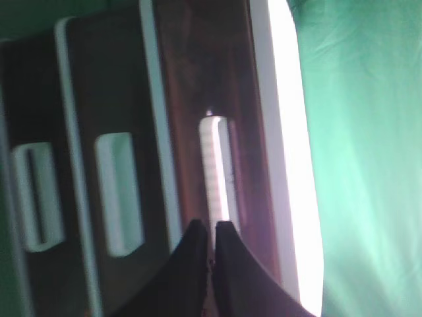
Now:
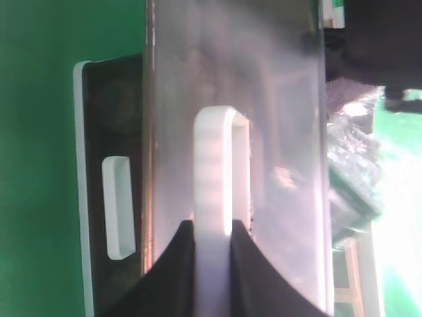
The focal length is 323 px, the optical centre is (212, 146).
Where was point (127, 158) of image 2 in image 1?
[46, 143]
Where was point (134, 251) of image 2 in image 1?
[62, 240]
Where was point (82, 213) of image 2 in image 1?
[10, 203]
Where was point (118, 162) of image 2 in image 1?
[32, 149]
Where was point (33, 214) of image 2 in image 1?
out of view
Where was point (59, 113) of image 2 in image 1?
out of view
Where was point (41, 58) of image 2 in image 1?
out of view
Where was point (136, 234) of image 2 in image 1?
[64, 222]
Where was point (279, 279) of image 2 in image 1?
on the gripper
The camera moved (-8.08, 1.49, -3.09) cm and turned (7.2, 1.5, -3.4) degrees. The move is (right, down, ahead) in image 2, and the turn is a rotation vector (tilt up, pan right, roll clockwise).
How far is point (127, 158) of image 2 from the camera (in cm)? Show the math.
Same point in image 1: (46, 143)
Lens distortion: small
With the camera's turn undone = (46, 143) rotated by (-7.2, -1.5, 3.4) degrees = (34, 174)
Shift in x = 34 − 127 = -93 px
Pixels from centre = 34 − 212 = -178 px
Depth = (focal length × move right − pixels from centre × move ahead) ÷ shift = (323 × (-8.08) − (-178) × (-3.09)) ÷ (-93) = (-2609.84 − 550.02) ÷ (-93) = -3159.86 ÷ (-93) = 34.0 cm
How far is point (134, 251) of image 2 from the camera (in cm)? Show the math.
Same point in image 1: (62, 240)
Lens distortion: small
With the camera's turn undone = (62, 240) rotated by (-7.2, -1.5, 3.4) degrees = (38, 277)
Shift in x = 38 − 134 = -96 px
Pixels from centre = 38 − 212 = -174 px
Depth = (focal length × move right − pixels from centre × move ahead) ÷ shift = (323 × (-8.08) − (-174) × (-3.09)) ÷ (-96) = (-2609.84 − 537.66) ÷ (-96) = -3147.5 ÷ (-96) = 32.8 cm
